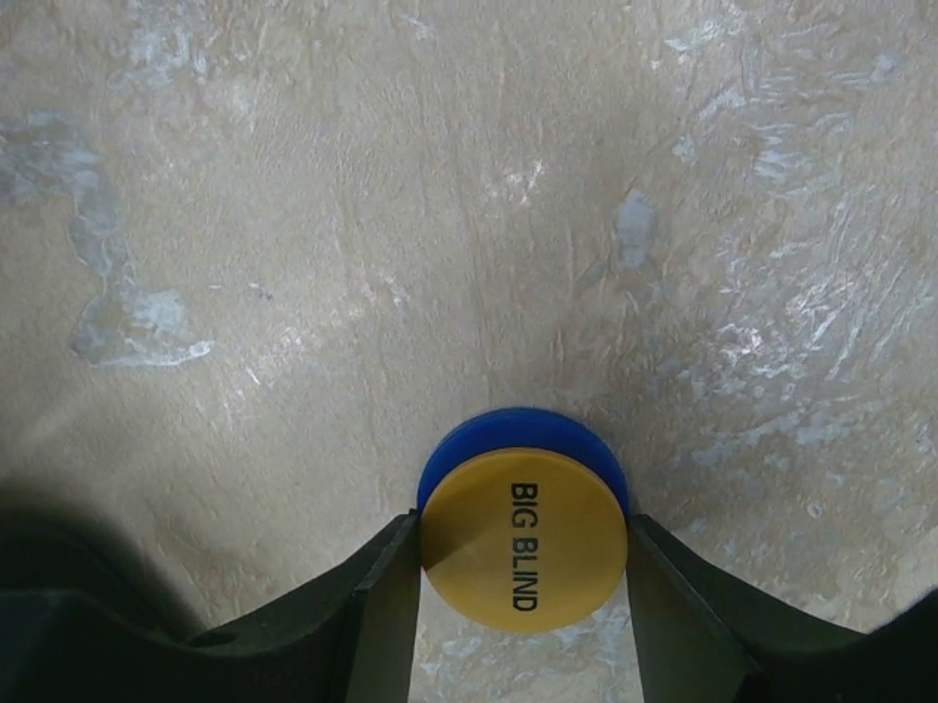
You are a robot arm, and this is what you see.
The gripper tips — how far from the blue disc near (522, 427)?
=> Around 2.4cm, I'd say.
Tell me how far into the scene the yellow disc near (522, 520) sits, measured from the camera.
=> Maybe 13.6cm.
